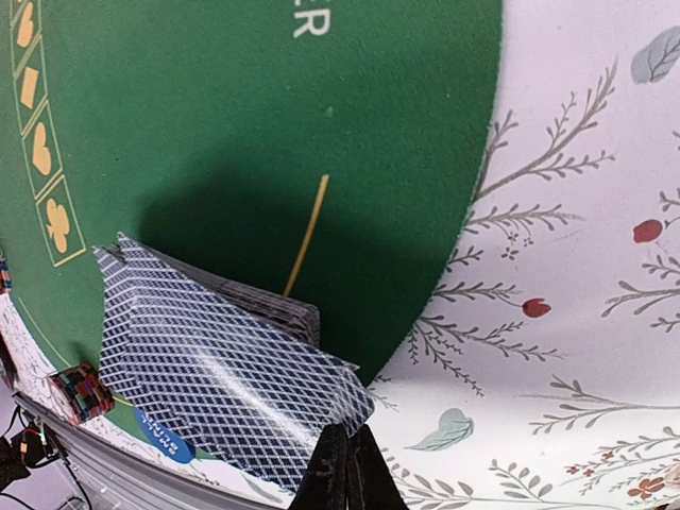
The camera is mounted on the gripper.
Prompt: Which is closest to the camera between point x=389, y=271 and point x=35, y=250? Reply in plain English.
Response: Point x=389, y=271 is in front.

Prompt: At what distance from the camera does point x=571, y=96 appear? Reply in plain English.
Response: About 66 mm from the camera.

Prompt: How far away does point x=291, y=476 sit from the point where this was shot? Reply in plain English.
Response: Its depth is about 96 mm.

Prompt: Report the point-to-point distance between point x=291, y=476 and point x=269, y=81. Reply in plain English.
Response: That's roughly 116 mm.

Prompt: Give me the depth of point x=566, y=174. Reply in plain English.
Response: The depth is 72 mm.

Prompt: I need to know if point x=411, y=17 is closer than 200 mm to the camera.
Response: Yes

